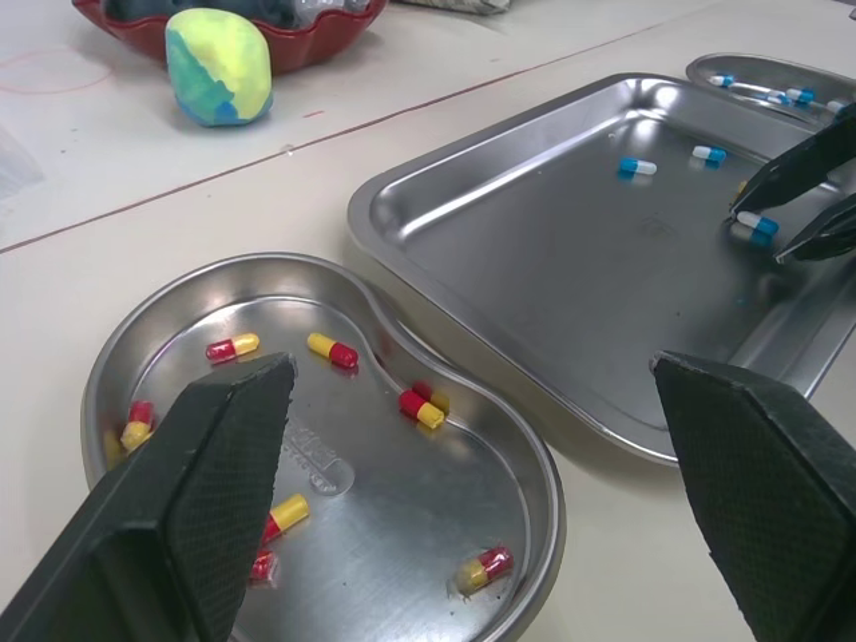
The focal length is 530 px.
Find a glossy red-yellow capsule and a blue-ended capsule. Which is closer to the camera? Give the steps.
Glossy red-yellow capsule: at (230, 348), depth ~ 21.0 cm
Blue-ended capsule: at (631, 166), depth ~ 33.3 cm
Depths: 21.0 < 33.3
Closer: glossy red-yellow capsule
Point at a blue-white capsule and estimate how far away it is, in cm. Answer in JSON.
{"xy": [714, 154], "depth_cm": 34.7}
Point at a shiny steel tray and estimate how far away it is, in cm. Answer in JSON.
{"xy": [581, 270], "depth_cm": 26.4}
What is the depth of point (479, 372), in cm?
20.7
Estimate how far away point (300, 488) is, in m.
0.177
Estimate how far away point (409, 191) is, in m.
0.277
